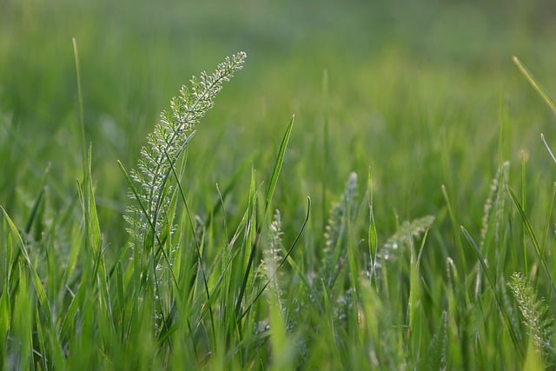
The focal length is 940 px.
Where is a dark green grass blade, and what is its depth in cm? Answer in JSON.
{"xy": [495, 290], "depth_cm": 41.3}
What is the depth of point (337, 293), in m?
0.461
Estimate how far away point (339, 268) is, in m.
0.473
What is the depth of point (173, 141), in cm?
38.8
